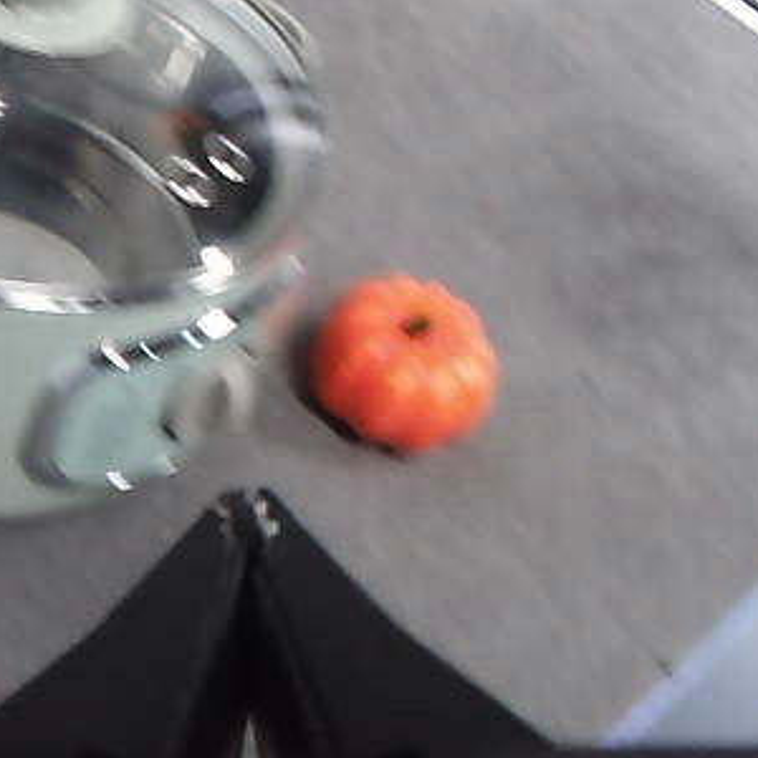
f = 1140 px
teleop here, will the orange pumpkin fit between the pads at 2 inches open? Answer in JSON.
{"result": false}
